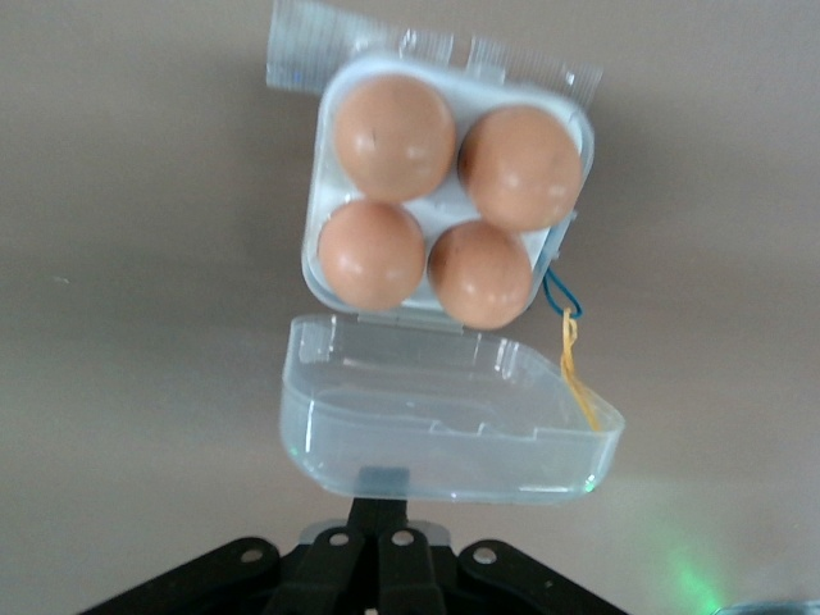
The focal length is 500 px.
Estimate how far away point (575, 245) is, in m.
0.253
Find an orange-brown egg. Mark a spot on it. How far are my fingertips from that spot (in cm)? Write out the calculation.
Where the fingertips would meet: at (382, 500), depth ≈ 16.4 cm
Orange-brown egg: at (479, 272), depth ≈ 19.7 cm
Forward = object depth - fingertip depth = 19.7 - 16.4 = 3.3 cm
Right of the fingertips ≈ 3.6 cm
Down from the fingertips ≈ -7.8 cm
Distance = √(forward² + right² + down²) = √(3.3² + 3.6² + (-7.8)²) = 9.2 cm
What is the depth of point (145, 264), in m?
0.226
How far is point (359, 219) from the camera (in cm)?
18.3
